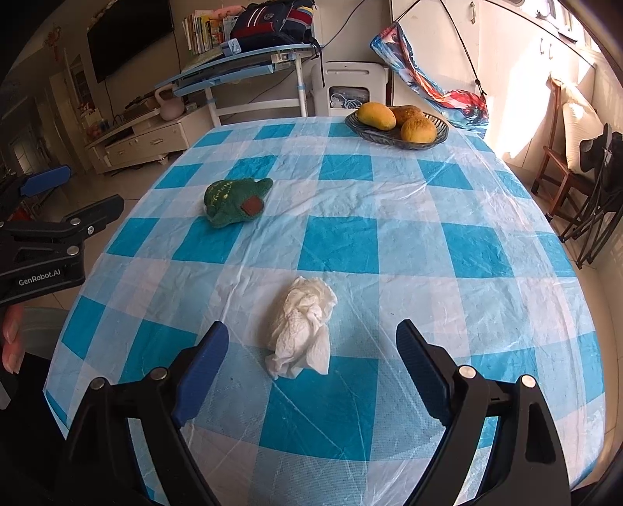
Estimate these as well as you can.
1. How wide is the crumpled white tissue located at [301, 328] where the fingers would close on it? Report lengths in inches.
About 1.1 in.
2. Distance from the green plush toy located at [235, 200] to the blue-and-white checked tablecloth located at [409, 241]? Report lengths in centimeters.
About 13.8 cm.
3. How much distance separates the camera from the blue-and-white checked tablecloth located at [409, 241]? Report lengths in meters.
About 0.167 m.
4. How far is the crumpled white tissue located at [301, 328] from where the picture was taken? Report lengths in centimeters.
About 11.4 cm.
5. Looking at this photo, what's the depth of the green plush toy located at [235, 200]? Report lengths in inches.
About 7.1 in.
